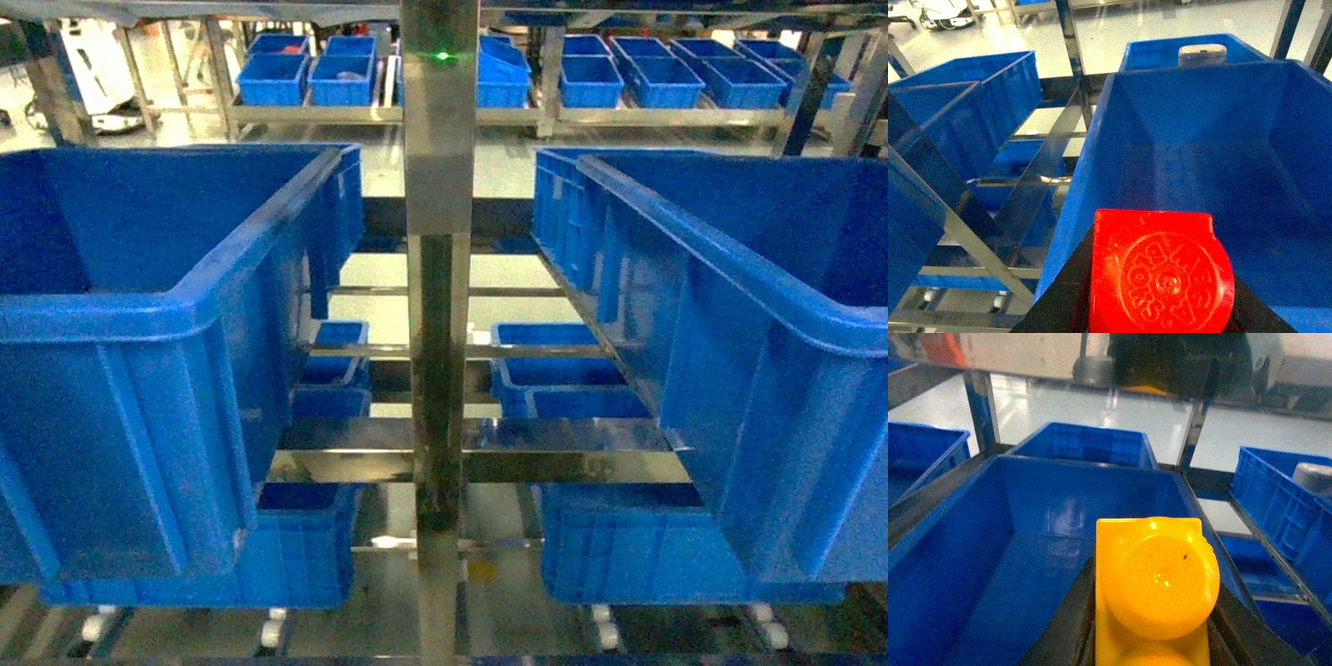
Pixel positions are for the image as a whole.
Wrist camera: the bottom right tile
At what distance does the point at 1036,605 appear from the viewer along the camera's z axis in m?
0.450

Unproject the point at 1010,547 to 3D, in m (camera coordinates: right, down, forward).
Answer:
(-0.210, 0.085, 0.560)

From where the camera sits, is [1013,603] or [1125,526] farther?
[1013,603]

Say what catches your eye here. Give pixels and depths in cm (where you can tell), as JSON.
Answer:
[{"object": "glossy orange-yellow two-stud plastic brick", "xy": [1155, 586], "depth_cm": 6.5}, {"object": "open blue plastic bin", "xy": [979, 563]}]

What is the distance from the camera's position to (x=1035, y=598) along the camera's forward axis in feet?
1.514

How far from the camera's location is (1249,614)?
0.066m

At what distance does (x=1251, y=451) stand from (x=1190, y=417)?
0.263 m

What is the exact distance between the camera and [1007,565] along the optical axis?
519 millimetres

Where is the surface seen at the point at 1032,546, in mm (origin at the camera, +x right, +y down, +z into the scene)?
(-169, 85, 567)

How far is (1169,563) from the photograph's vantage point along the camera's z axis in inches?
2.62

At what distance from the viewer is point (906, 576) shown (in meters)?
0.284

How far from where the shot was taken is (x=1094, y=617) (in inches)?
2.87

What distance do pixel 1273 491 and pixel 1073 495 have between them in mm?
523

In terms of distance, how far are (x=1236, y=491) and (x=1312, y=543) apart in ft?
1.329

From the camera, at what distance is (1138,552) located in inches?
2.66

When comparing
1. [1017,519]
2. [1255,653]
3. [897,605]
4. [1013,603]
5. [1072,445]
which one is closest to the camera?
[1255,653]

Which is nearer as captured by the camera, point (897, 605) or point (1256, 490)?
point (897, 605)
